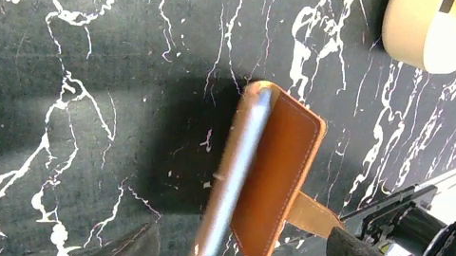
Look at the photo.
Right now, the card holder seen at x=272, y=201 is 2.8 inches from the gripper tips.
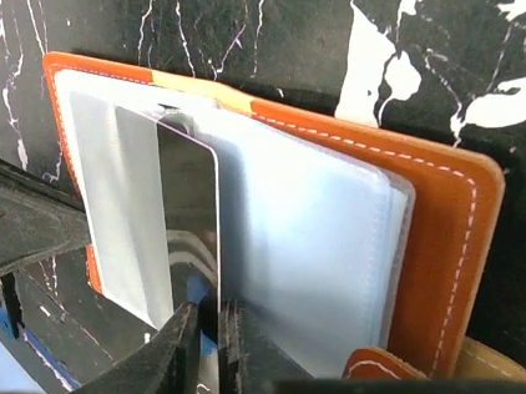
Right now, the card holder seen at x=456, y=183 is 3.3 inches from the gripper tips.
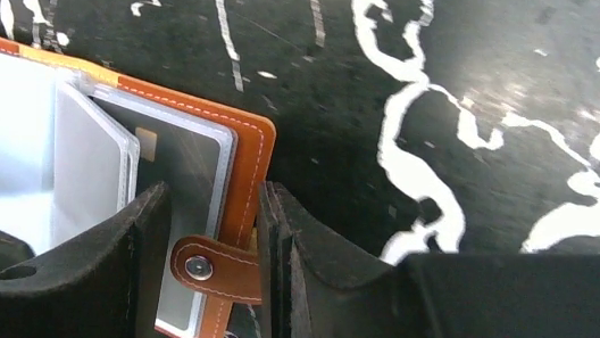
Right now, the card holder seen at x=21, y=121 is 3.3 inches from the gripper tips.
